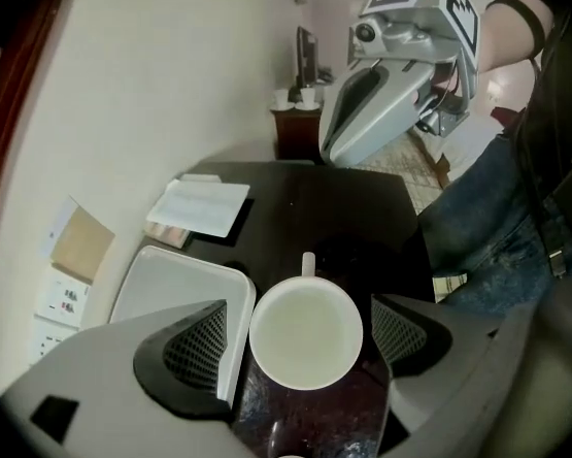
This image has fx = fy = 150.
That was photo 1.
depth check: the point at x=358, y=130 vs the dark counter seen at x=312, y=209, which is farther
dark counter seen at x=312, y=209
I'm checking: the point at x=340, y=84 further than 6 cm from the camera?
Yes
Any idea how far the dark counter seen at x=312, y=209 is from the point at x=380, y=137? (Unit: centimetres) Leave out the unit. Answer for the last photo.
18.9
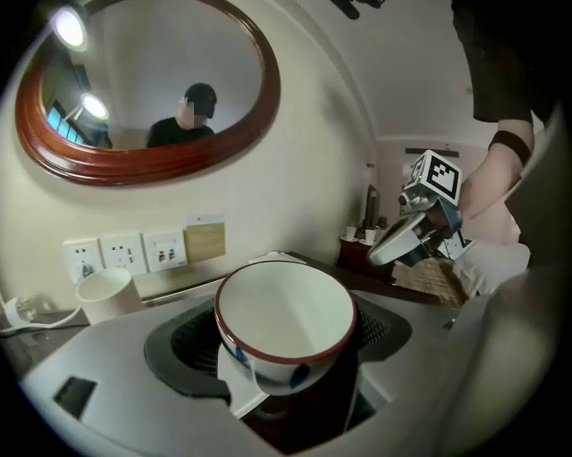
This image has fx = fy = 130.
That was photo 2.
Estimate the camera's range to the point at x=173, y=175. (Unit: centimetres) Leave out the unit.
22.4
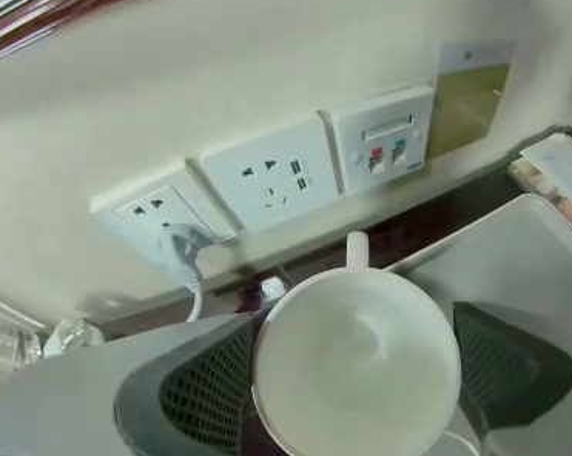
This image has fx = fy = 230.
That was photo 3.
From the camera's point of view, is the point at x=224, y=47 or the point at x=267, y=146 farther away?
point at x=267, y=146
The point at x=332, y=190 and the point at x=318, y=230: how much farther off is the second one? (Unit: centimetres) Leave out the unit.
5.0
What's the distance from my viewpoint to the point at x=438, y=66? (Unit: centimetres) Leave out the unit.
12.8
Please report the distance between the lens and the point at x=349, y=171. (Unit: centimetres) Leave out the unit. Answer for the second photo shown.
113.0
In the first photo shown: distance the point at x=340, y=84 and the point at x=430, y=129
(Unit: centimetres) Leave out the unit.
10.1
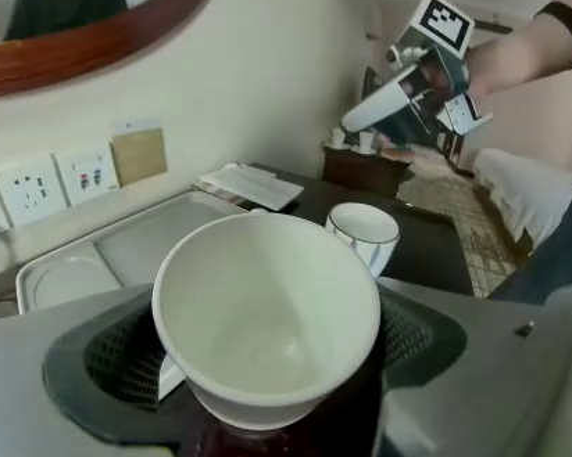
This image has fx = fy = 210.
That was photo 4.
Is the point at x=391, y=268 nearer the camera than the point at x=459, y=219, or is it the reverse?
point at x=391, y=268
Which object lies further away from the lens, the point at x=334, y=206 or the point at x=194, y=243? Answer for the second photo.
point at x=334, y=206
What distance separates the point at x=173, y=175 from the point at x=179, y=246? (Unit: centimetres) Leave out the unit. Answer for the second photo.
15.9
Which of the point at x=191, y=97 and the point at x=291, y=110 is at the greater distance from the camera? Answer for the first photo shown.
point at x=291, y=110
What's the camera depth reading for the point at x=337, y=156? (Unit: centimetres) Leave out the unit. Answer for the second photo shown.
87.6
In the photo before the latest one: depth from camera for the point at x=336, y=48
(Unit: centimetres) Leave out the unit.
11.6
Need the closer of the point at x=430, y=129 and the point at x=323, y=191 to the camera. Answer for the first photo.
point at x=430, y=129
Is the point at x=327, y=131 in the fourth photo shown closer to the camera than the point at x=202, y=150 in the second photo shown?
No
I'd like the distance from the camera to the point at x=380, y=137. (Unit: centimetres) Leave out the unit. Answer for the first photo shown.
8.8
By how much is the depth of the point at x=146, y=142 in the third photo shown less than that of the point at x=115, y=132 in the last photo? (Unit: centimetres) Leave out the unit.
11.8
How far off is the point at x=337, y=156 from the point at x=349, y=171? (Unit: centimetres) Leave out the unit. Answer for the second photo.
33.8
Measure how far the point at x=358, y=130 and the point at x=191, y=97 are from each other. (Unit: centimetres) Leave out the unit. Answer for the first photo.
49.5
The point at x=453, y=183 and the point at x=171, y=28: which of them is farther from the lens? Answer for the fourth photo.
point at x=453, y=183
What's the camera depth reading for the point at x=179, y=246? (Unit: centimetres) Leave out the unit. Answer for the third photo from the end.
26.4
